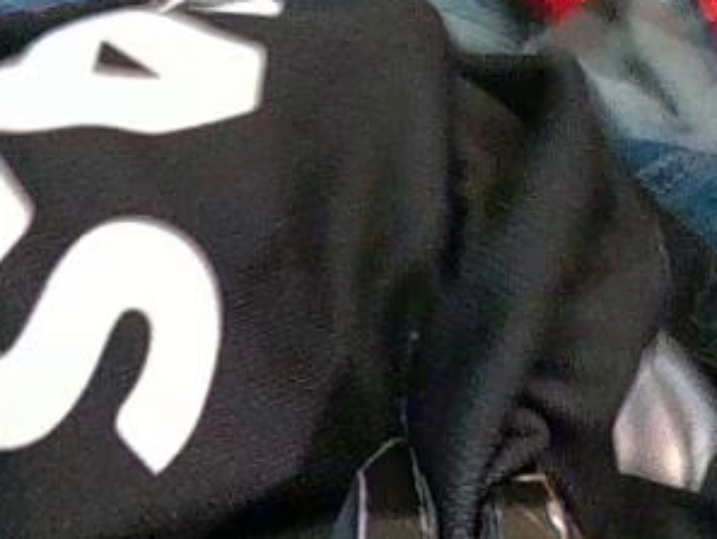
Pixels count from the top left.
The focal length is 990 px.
point (710,477) distance to camera = 12.6 cm.
est. distance point (498,6) to point (27,206) = 25.9 cm.
point (372,240) camera depth = 11.1 cm.
point (498,6) depth from viewpoint = 33.8 cm.
point (27,206) camera range = 10.6 cm.
